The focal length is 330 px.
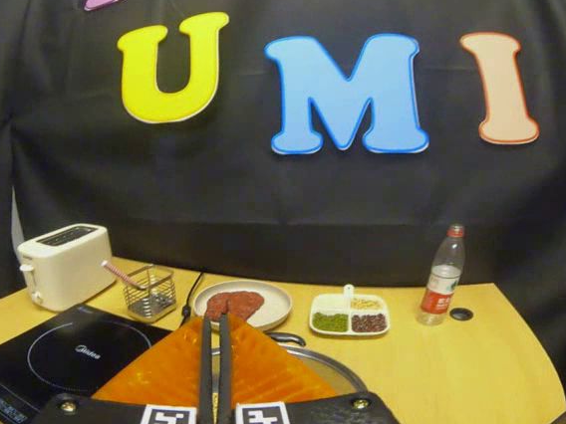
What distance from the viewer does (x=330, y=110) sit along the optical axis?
669mm

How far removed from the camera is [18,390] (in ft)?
0.803

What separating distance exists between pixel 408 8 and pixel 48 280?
105.6 cm

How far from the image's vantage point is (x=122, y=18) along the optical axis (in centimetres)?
69.5

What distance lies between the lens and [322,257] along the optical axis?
0.760 meters

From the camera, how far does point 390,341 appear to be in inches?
21.05

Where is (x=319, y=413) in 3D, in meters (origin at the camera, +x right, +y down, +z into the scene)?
(0.013, 0.059, 0.068)

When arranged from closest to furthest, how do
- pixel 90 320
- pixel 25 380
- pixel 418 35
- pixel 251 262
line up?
pixel 25 380
pixel 90 320
pixel 418 35
pixel 251 262

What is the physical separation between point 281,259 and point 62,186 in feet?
2.391

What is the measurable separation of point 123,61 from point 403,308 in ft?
3.305

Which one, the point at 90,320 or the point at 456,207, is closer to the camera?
the point at 90,320

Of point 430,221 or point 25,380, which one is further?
point 430,221

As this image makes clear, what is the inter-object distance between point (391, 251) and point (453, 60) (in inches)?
20.48

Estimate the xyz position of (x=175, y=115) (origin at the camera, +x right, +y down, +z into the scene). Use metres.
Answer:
(-0.262, -0.274, 0.736)

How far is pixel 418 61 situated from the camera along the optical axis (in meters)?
0.606

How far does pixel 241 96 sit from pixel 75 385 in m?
0.725

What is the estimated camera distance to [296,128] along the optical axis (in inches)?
27.26

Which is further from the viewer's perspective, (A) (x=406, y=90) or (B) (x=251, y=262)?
(B) (x=251, y=262)

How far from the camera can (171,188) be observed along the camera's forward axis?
788mm

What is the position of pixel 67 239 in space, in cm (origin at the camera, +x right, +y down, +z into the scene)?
(-48.3, 8.2, 60.9)

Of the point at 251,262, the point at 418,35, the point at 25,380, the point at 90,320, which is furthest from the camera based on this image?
the point at 251,262

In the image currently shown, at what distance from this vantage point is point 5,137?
763 mm

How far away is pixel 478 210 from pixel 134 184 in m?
0.888
